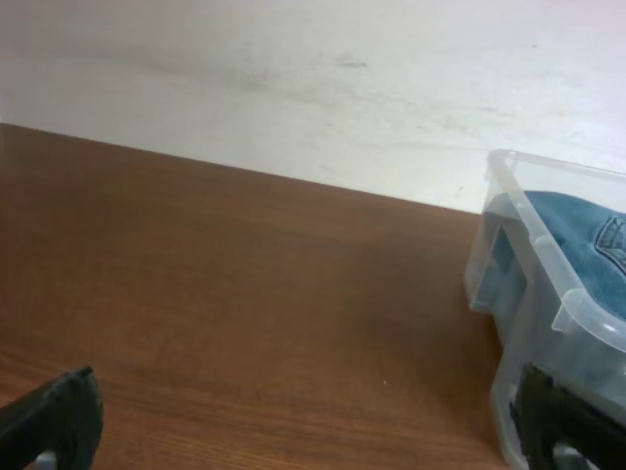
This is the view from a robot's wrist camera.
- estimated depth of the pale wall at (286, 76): 58 cm
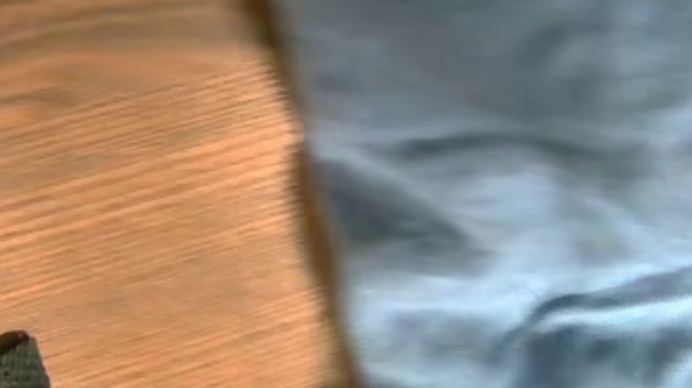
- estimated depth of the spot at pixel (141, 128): 14 cm
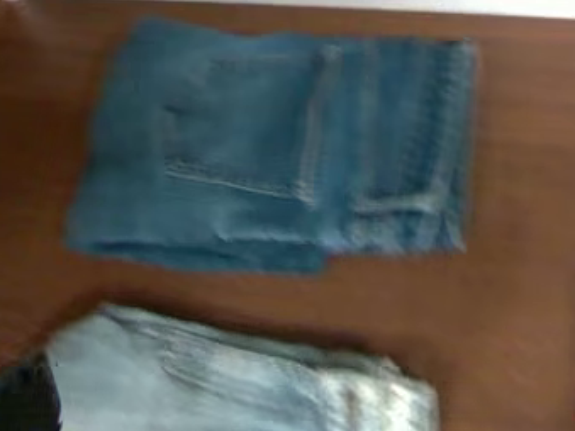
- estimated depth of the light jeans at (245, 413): 40 cm
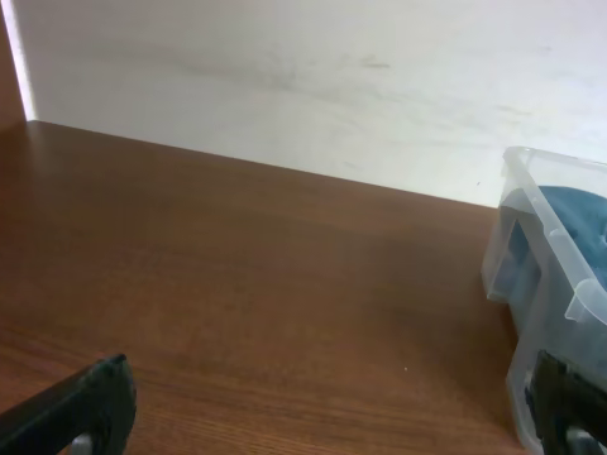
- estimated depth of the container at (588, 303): 20 cm
